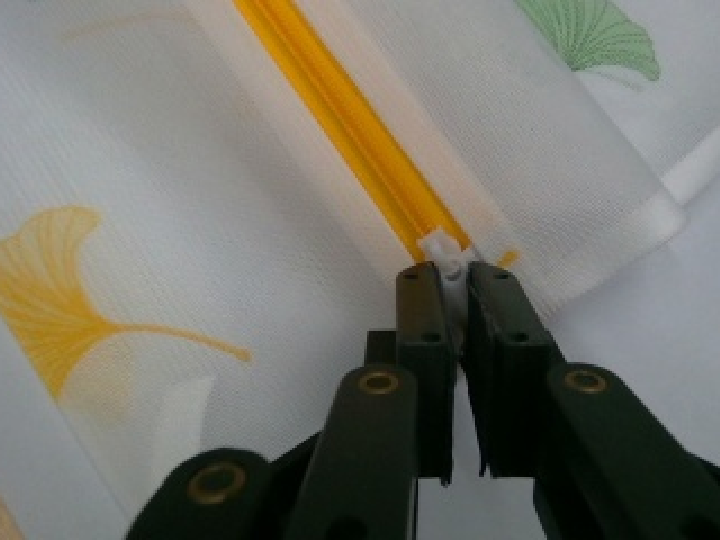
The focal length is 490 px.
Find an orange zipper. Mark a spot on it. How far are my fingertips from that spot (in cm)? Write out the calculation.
Where the fingertips would meet: pixel (449, 298), depth ≈ 11.2 cm
Orange zipper: pixel (340, 124), depth ≈ 11.1 cm
Forward = object depth - fingertip depth = 11.1 - 11.2 = -0.1 cm
Right of the fingertips ≈ -2.5 cm
Down from the fingertips ≈ -3.9 cm
Straight-line distance = sqrt(forward^2 + right^2 + down^2) = sqrt((-0.1)^2 + (-2.5)^2 + (-3.9)^2) = 4.6 cm
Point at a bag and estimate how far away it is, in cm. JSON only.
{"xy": [104, 169], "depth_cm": 12.0}
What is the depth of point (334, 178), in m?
0.112
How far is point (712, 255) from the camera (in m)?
0.146
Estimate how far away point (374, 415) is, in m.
0.062
